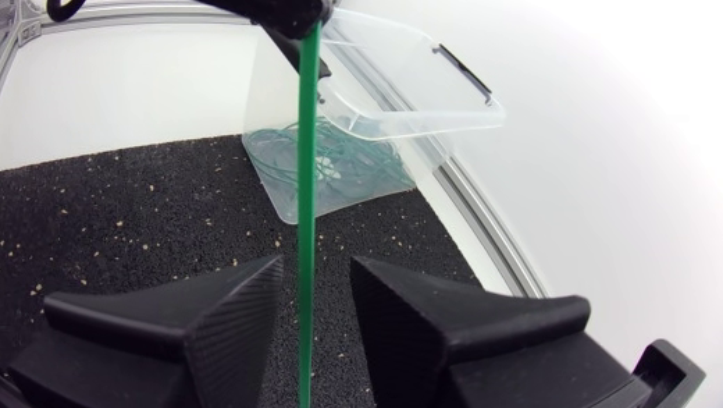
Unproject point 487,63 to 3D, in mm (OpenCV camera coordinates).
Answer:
(220, -230, 467)

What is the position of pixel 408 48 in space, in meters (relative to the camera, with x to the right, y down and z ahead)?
(0.074, -0.226, 0.422)

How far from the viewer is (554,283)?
1.505 feet

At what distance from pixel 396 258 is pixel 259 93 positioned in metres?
0.244

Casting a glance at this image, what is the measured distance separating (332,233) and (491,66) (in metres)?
0.379

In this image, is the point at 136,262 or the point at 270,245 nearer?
the point at 136,262

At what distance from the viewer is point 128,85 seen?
331mm

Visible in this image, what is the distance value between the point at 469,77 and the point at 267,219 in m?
0.316

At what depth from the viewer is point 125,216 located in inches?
9.40

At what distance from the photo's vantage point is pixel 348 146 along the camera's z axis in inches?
16.36

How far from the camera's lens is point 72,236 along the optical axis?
19.7 cm

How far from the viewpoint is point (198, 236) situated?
272 mm

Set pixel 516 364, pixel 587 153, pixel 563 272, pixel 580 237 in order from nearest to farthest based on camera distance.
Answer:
pixel 516 364 < pixel 587 153 < pixel 580 237 < pixel 563 272

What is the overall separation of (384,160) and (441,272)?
0.165 metres

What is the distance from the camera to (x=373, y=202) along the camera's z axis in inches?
16.38

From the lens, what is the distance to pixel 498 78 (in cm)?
46.2

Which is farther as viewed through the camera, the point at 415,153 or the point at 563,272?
the point at 563,272

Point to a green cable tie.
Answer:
(307,195)
